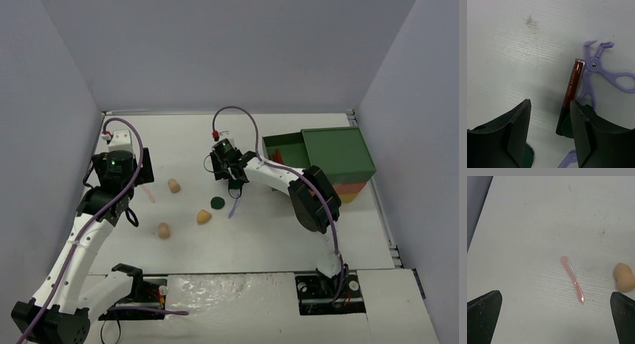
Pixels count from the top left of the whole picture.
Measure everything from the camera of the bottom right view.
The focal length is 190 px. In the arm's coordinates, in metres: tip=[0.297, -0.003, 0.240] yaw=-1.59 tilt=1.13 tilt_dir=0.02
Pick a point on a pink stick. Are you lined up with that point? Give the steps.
Pink stick: at (572, 279)
Spot straight below the gripper: (567, 309)
Offset right in the image ≈ 0.010 m
Offset up in the image ≈ 0.059 m
Image right, in the arm's axes = (cos(yaw), sin(yaw)) = (cos(-1.59), sin(-1.59)) = (-0.019, -1.000)
Image up, in the arm's axes = (-sin(yaw), cos(yaw)) = (1.000, -0.019)
Move = offset right * image right + offset up * image up = 0.010 * (-0.019, -1.000) + 0.059 * (1.000, -0.019) = (0.059, -0.011) m
Goal = tip + move = (0.297, -0.003) + (0.059, -0.011) = (0.356, -0.014) m
Distance to move = sqrt(0.059^2 + (-0.011)^2) = 0.060 m
Lined up (within 0.02 m)? 0.060 >= 0.02, so no
